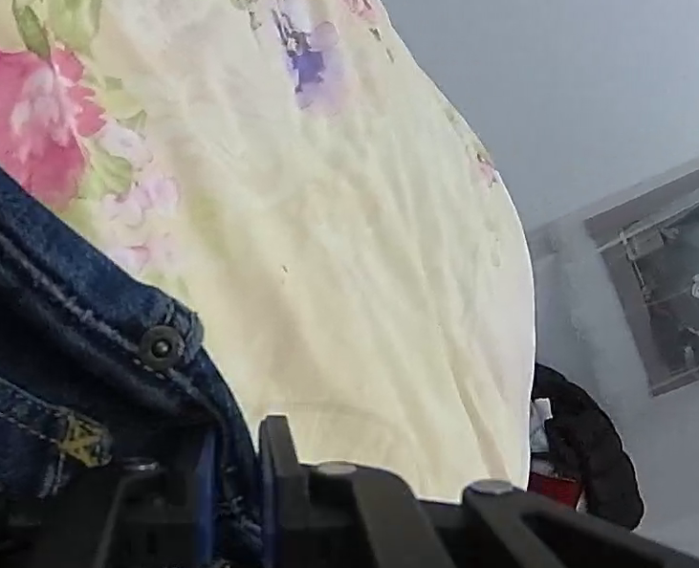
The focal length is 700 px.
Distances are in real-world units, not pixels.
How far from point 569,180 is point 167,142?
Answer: Roughly 182.5 centimetres.
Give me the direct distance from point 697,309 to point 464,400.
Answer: Roughly 197.8 centimetres.
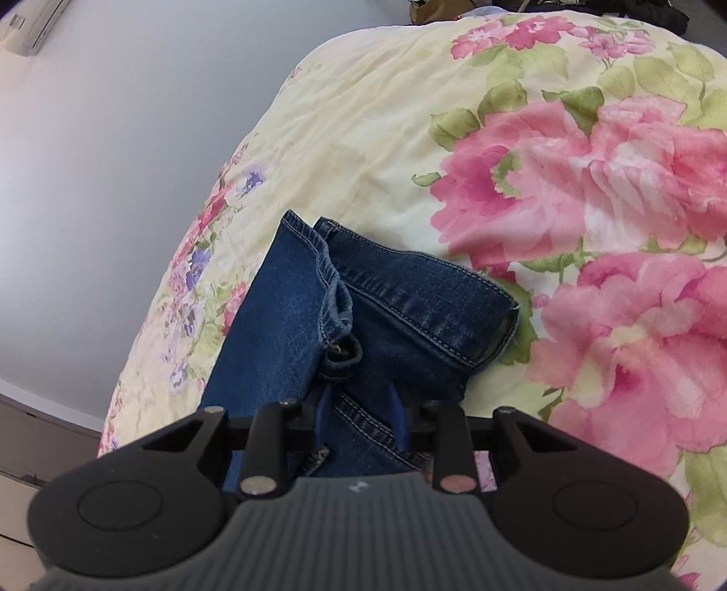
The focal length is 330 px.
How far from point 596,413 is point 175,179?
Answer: Roughly 201.4 centimetres.
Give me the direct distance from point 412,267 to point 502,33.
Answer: Roughly 24.9 centimetres.
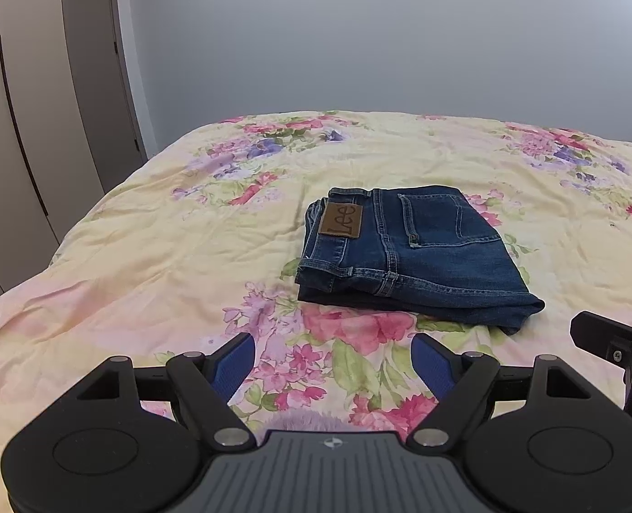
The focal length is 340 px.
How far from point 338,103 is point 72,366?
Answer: Roughly 217.7 centimetres.
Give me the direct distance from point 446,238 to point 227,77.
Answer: Roughly 235.5 centimetres.
